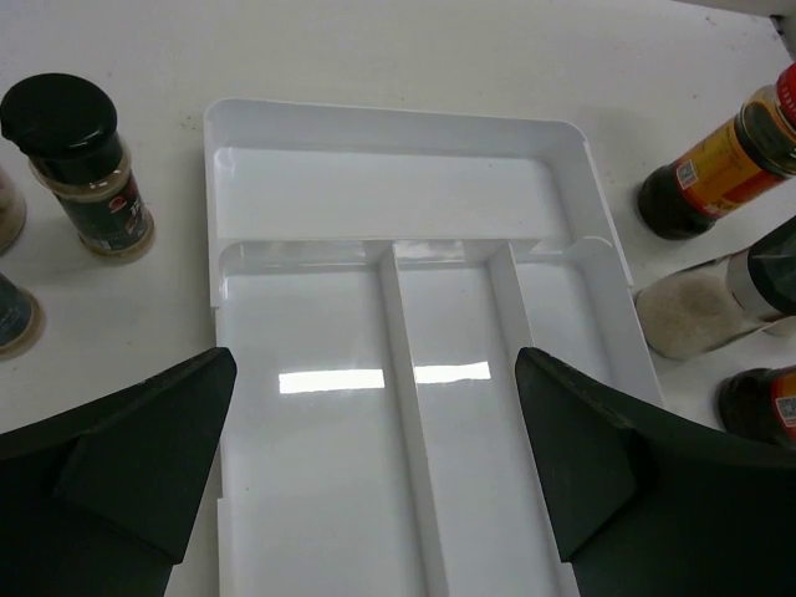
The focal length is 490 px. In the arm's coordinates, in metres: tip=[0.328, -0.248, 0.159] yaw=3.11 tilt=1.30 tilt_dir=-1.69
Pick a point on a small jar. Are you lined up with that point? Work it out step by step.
Small jar: pixel (20, 311)
Going straight down, the gripper lands at: (308, 430)
Error right in the image: about -0.149 m
Error up in the image: about 0.048 m
Image right, in the arm's axes = (cos(yaw), sin(yaw)) = (cos(3.11), sin(3.11)) = (-1.000, 0.032)
Image up, in the arm's axes = (-sin(yaw), cos(yaw)) = (-0.032, -1.000)
Move = error right * image right + error up * image up = -0.149 * (-1.000, 0.032) + 0.048 * (-0.032, -1.000) = (0.147, -0.053) m
Goal = tip + move = (0.328, -0.248) + (0.147, -0.053) = (0.475, -0.301) m
Length of the move = sqrt(0.147^2 + (-0.053)^2) = 0.156 m
Lined up (within 0.02 m)? 0.156 >= 0.02, so no
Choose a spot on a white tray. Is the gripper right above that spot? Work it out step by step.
White tray: pixel (393, 249)
Going straight down, the gripper lands at: (308, 430)
Error right in the image: about 0.040 m
Error up in the image: about 0.102 m
Image right, in the arm's axes = (cos(yaw), sin(yaw)) = (cos(3.11), sin(3.11)) = (-1.000, 0.032)
Image up, in the arm's axes = (-sin(yaw), cos(yaw)) = (-0.032, -1.000)
Move = error right * image right + error up * image up = 0.040 * (-1.000, 0.032) + 0.102 * (-0.032, -1.000) = (-0.043, -0.101) m
Goal = tip + move = (0.328, -0.248) + (-0.043, -0.101) = (0.285, -0.349) m
Length of the move = sqrt((-0.043)^2 + (-0.101)^2) = 0.110 m
Lined up (within 0.02 m)? 0.110 >= 0.02, so no
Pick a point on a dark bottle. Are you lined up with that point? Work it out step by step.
Dark bottle: pixel (744, 158)
Going straight down, the gripper lands at: (308, 430)
Error right in the image: about 0.271 m
Error up in the image: about 0.176 m
Image right, in the arm's axes = (cos(yaw), sin(yaw)) = (cos(3.11), sin(3.11)) = (-1.000, 0.032)
Image up, in the arm's axes = (-sin(yaw), cos(yaw)) = (-0.032, -1.000)
Move = error right * image right + error up * image up = 0.271 * (-1.000, 0.032) + 0.176 * (-0.032, -1.000) = (-0.277, -0.167) m
Goal = tip + move = (0.328, -0.248) + (-0.277, -0.167) = (0.051, -0.415) m
Length of the move = sqrt((-0.277)^2 + (-0.167)^2) = 0.323 m
Lined up (within 0.02 m)? 0.323 >= 0.02, so no
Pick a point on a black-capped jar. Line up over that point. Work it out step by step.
Black-capped jar: pixel (59, 117)
Going straight down, the gripper lands at: (308, 430)
Error right in the image: about -0.121 m
Error up in the image: about 0.102 m
Image right, in the arm's axes = (cos(yaw), sin(yaw)) = (cos(3.11), sin(3.11)) = (-1.000, 0.032)
Image up, in the arm's axes = (-sin(yaw), cos(yaw)) = (-0.032, -1.000)
Move = error right * image right + error up * image up = -0.121 * (-1.000, 0.032) + 0.102 * (-0.032, -1.000) = (0.118, -0.106) m
Goal = tip + move = (0.328, -0.248) + (0.118, -0.106) = (0.446, -0.354) m
Length of the move = sqrt(0.118^2 + (-0.106)^2) = 0.159 m
Already lined up (within 0.02 m)? 0.159 >= 0.02, so no
